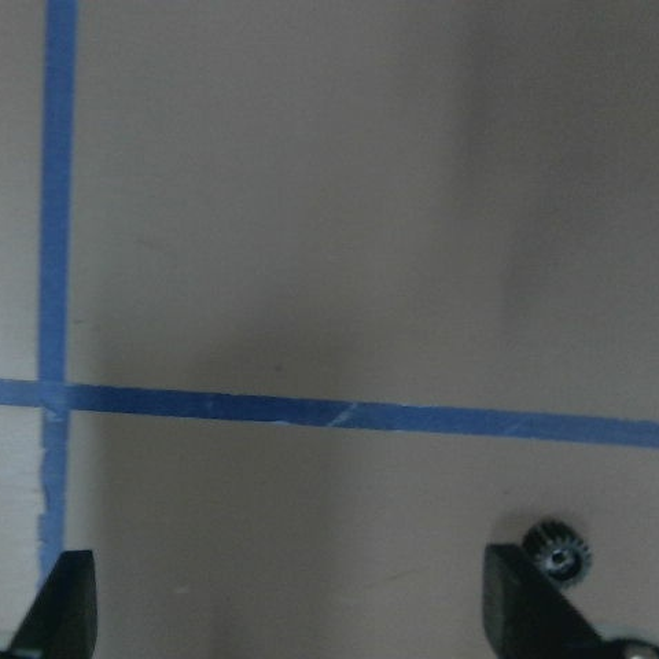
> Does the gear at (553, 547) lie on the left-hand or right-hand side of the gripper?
Right.
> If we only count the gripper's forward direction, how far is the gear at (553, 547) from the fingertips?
5.4 cm.
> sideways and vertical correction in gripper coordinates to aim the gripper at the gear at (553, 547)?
9.6 cm to the right, 2.2 cm down.
